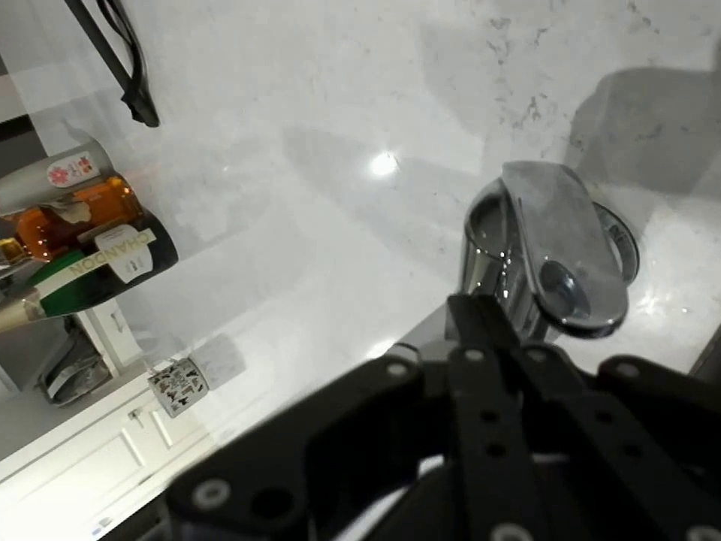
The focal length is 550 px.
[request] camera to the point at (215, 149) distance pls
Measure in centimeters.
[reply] About 53.8 cm
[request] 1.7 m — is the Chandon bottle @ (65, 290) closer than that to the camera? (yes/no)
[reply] Yes
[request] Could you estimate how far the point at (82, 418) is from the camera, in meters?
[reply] About 2.514 m
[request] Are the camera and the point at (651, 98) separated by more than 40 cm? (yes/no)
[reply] No
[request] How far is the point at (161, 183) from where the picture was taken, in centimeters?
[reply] About 70.9 cm
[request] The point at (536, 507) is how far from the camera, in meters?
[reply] About 0.074 m
